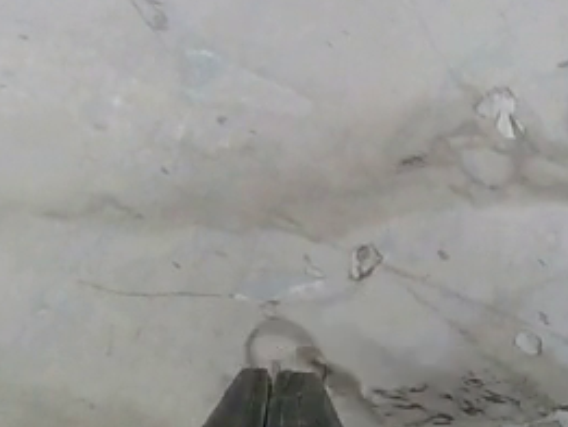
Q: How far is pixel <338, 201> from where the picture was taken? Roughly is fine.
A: Roughly 8 in
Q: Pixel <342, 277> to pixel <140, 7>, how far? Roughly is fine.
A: Roughly 3 in
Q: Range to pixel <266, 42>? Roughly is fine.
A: Roughly 8 in
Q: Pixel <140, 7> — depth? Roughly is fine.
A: Roughly 8 in
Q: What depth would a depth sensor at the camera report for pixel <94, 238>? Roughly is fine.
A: Roughly 8 in
